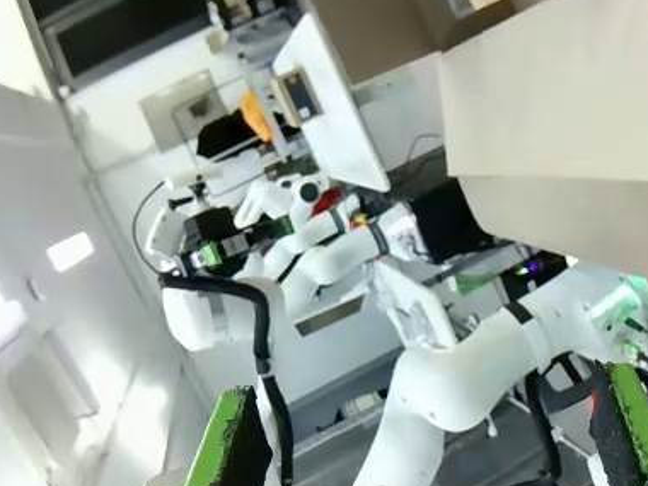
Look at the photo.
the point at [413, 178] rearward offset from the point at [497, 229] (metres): 1.18
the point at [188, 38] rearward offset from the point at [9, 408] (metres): 2.38
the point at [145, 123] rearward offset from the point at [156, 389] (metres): 0.86
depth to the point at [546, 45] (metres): 0.42
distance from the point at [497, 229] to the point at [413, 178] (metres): 1.20
